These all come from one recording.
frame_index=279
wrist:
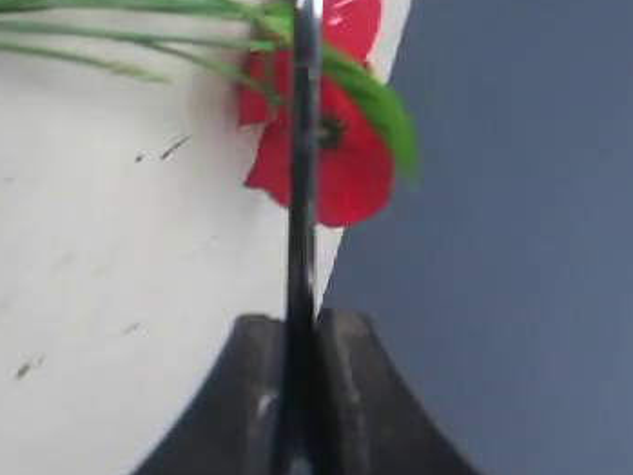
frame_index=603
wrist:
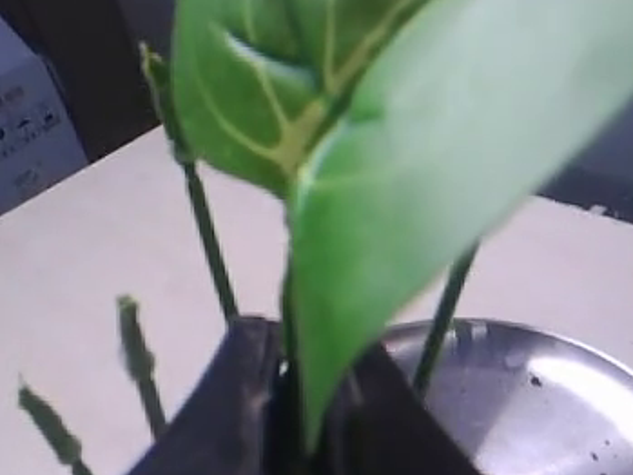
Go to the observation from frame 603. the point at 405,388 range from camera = 0.098 meters.
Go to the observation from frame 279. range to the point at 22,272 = 0.392 meters.
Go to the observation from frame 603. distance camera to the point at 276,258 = 0.674 meters.
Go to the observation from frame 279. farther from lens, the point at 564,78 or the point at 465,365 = The point at 465,365.
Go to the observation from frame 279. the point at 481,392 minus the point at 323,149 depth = 0.471 meters.
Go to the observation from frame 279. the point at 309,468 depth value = 0.113 meters.
